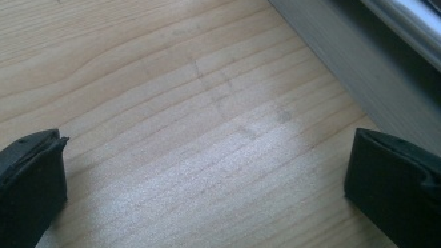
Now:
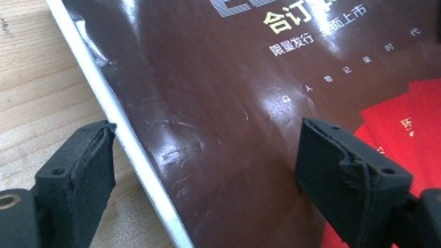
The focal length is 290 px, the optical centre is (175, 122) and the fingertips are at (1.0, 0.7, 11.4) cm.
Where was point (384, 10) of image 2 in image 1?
out of view
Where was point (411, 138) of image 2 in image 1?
out of view
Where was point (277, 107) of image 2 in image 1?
out of view
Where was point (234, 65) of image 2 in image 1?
out of view
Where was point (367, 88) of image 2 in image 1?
out of view
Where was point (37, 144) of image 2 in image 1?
[239, 69]
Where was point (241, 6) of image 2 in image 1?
out of view
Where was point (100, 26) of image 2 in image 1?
out of view
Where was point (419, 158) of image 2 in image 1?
out of view
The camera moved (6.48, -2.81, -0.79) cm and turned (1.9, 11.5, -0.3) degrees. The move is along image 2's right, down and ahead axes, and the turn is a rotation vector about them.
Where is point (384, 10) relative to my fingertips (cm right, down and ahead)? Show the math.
Match in image 1: out of view, so can't triangulate
Depth ≈ 15.9 cm
Right of the camera ≈ 11.6 cm
Down from the camera ≈ -6.3 cm
From the fingertips = (right, down, depth) - fingertips = (11.6, -6.3, 15.9) - (1.0, 0.7, 11.4) = (10.6, -7.0, 4.5) cm
Would the fingertips close on that exact spot? no
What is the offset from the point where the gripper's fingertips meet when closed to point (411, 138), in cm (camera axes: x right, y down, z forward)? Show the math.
Match in image 1: out of view, so can't triangulate
Depth ≈ 11.1 cm
Right of the camera = (x - centre x) × depth / focal length = (411 - 175) × 11.1 / 290 = 9.0 cm
Down from the camera = (y - centre y) × depth / focal length = (138 - 122) × 11.1 / 290 = 0.6 cm
From the fingertips = (right, down, depth) - fingertips = (9.0, 0.6, 11.1) - (1.0, 0.7, 11.4) = (8.0, -0.1, -0.3) cm
Would the fingertips close on that exact spot? no
